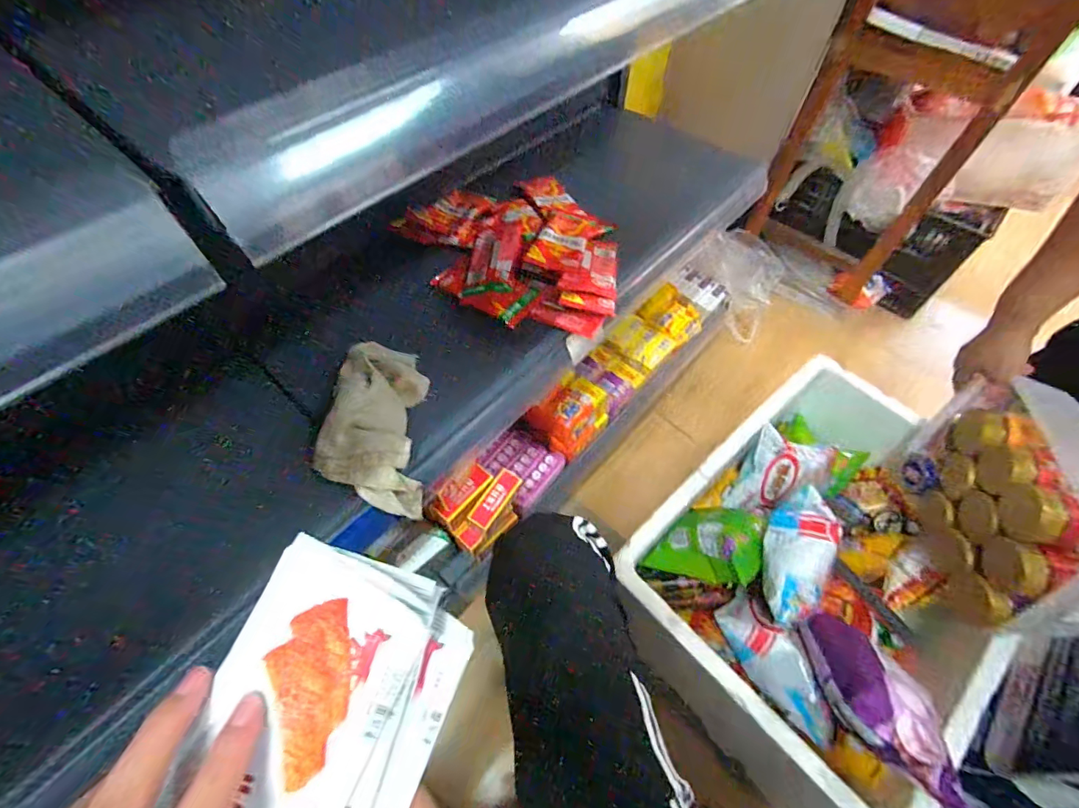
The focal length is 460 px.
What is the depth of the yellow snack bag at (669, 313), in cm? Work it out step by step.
Opposite edges: (650, 294), (694, 335)
Physical size ≈ 13.2 cm
Size in the image = √((694 - 650)² + (335 - 294)²) = 60 px
Depth = focal length · physical size / size in the image = 460 · 13.2 / 60 = 101.2 cm
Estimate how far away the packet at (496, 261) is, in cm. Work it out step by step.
Opposite edges: (520, 224), (461, 300)
Physical size ≈ 14.1 cm
Size in the image = √((520 - 461)² + (300 - 224)²) = 96 px
Depth = focal length · physical size / size in the image = 460 · 14.1 / 96 = 67.6 cm
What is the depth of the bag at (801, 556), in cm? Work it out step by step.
Opposite edges: (815, 487), (779, 626)
Physical size ≈ 18.8 cm
Size in the image = √((815 - 779)² + (626 - 487)²) = 144 px
Depth = focal length · physical size / size in the image = 460 · 18.8 / 144 = 60.1 cm
